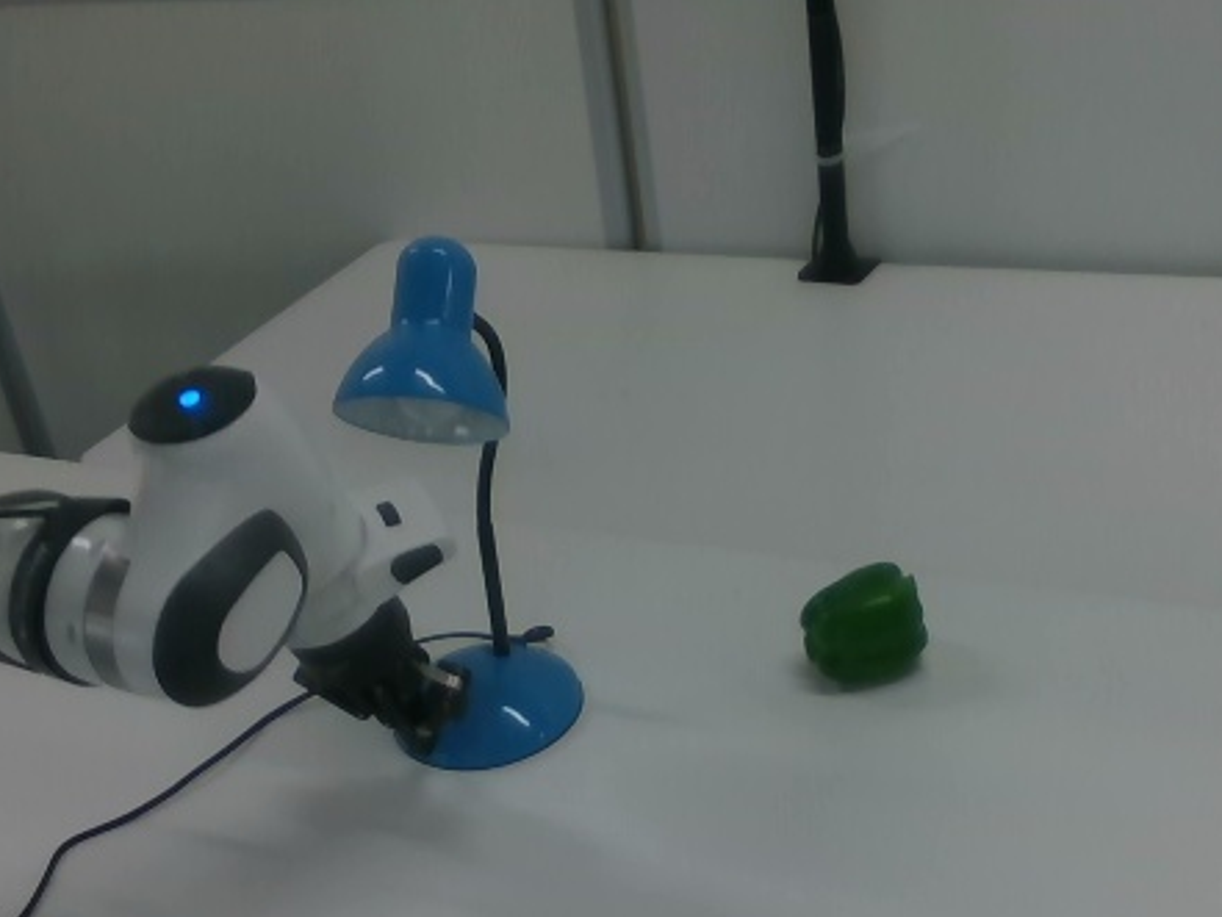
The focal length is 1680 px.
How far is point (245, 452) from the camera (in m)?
0.883
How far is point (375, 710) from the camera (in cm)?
110.9
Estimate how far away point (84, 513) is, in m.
0.913
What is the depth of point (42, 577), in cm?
88.7
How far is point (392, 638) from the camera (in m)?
1.039
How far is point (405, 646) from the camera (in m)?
1.053
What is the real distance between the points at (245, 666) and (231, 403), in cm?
13.9
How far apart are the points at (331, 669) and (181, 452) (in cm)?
20.5
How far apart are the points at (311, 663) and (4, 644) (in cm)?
18.8
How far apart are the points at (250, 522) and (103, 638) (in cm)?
9.6
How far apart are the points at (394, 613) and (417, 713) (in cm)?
10.7
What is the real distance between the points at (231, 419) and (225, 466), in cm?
2.5
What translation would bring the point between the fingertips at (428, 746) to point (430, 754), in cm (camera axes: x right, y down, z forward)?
0.3, 0.5, -1.1
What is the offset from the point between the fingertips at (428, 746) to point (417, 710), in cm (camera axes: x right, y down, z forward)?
-0.2, -2.8, -4.4
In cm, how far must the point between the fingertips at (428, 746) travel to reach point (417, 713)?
5.3
